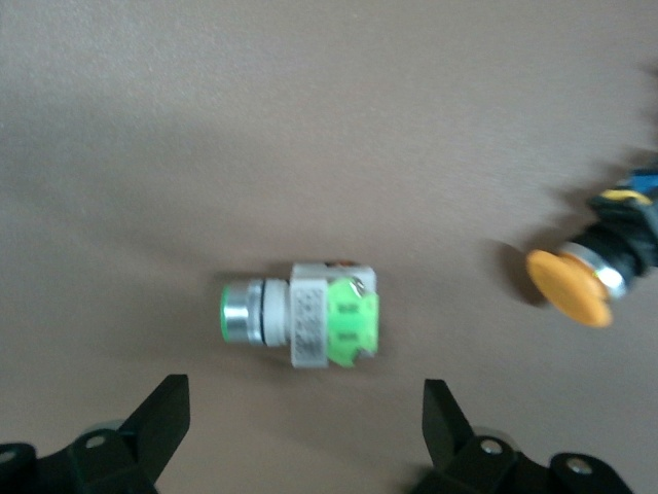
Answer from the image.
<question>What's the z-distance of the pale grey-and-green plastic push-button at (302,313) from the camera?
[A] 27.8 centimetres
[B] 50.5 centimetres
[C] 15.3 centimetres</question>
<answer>C</answer>
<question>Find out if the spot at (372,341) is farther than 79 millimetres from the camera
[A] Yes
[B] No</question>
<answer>A</answer>
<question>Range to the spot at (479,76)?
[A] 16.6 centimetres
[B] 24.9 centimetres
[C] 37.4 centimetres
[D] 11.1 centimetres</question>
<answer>A</answer>
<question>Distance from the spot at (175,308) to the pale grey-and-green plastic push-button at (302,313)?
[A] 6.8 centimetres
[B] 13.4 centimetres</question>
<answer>A</answer>
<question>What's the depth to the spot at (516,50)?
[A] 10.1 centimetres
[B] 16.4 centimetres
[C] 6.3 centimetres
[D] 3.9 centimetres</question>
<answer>B</answer>
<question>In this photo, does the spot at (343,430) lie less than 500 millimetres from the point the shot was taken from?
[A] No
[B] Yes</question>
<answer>B</answer>
